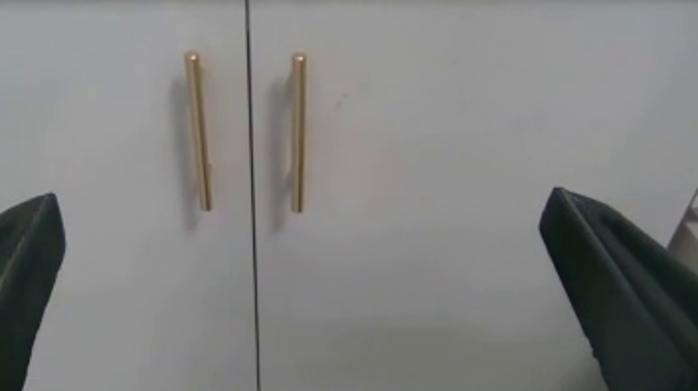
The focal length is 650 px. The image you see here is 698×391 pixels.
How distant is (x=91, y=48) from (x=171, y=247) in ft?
0.715

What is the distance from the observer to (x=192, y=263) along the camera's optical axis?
2.130ft

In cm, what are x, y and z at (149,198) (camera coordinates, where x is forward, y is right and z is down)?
(59.3, -18.8, 0.2)

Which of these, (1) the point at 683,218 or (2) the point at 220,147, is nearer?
(2) the point at 220,147

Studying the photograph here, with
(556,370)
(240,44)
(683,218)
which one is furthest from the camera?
(556,370)

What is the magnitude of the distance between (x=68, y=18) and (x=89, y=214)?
0.638 feet

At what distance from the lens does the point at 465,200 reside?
2.071ft

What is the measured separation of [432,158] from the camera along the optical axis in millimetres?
598

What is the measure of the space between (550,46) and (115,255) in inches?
17.22

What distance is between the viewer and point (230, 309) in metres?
0.697

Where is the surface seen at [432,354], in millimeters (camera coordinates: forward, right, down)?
(771, 95, 187)

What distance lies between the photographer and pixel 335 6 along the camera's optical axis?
0.502 meters

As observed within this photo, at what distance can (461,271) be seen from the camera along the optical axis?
0.690 meters

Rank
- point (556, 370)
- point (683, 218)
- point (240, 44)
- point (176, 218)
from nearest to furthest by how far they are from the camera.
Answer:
point (240, 44)
point (176, 218)
point (683, 218)
point (556, 370)

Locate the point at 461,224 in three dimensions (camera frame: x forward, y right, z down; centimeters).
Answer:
(64.8, 10.6, 2.9)

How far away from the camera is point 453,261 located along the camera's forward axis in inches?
26.80

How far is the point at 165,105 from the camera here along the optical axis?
0.537 meters

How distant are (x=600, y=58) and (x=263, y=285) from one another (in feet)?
1.221

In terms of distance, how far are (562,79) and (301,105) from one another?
0.702 feet

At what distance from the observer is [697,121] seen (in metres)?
0.599

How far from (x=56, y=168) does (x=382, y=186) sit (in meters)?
0.298

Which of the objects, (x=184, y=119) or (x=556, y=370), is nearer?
(x=184, y=119)

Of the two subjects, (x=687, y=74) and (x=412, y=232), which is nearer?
(x=687, y=74)
